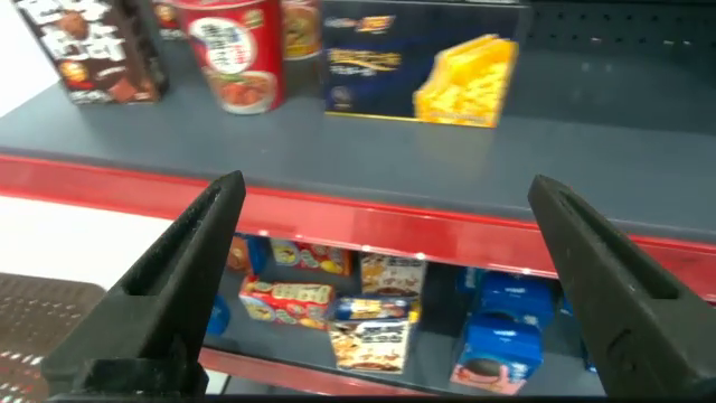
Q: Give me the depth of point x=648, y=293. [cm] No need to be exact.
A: 8 cm
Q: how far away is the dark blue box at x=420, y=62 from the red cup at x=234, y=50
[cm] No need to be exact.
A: 15 cm
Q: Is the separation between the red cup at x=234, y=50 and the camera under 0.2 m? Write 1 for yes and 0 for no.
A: 0
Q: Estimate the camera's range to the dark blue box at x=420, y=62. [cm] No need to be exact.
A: 29 cm
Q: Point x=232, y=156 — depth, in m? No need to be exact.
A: 0.30 m
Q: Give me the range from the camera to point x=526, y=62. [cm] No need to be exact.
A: 41 cm
